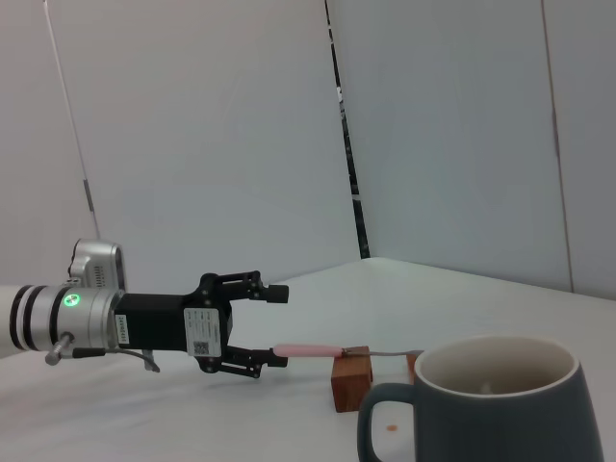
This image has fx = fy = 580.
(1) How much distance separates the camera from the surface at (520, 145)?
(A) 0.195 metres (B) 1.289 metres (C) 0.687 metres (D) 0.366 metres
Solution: C
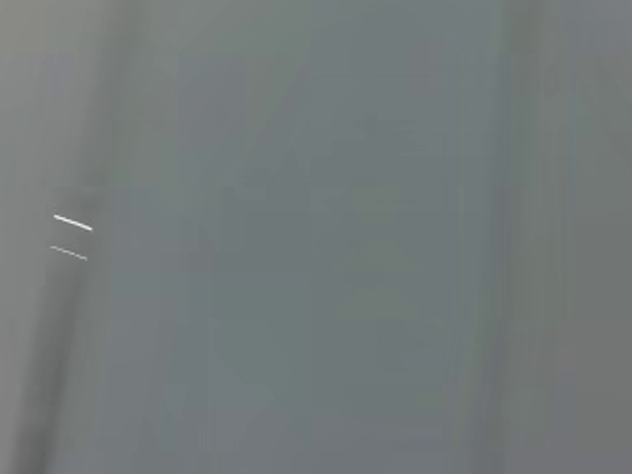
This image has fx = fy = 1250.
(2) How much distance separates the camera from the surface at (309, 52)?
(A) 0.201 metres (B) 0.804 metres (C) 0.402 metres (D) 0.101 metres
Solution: B
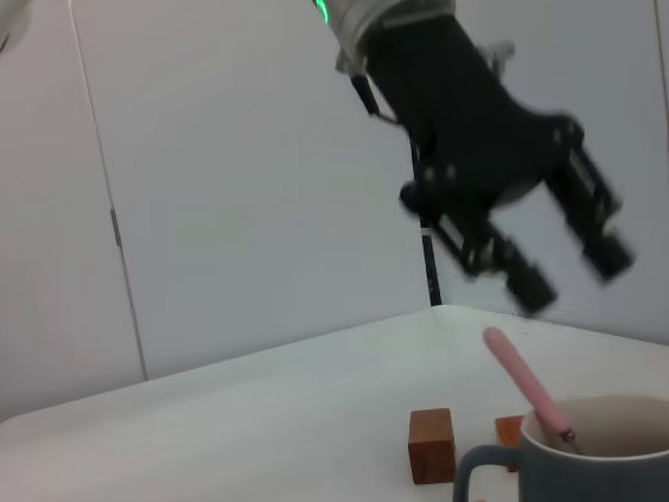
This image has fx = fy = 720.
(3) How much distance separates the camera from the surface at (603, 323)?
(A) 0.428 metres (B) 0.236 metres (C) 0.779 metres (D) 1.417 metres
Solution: C
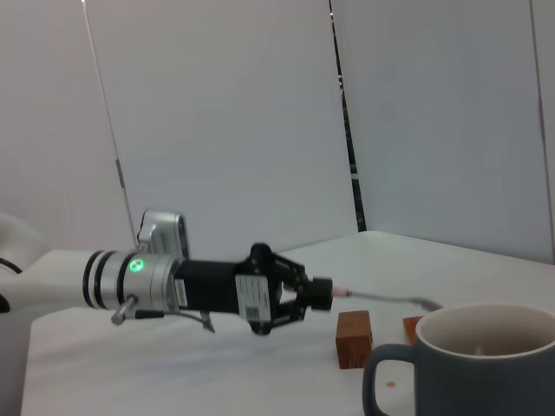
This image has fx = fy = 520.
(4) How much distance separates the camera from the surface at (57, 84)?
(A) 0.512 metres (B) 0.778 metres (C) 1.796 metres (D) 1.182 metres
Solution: B
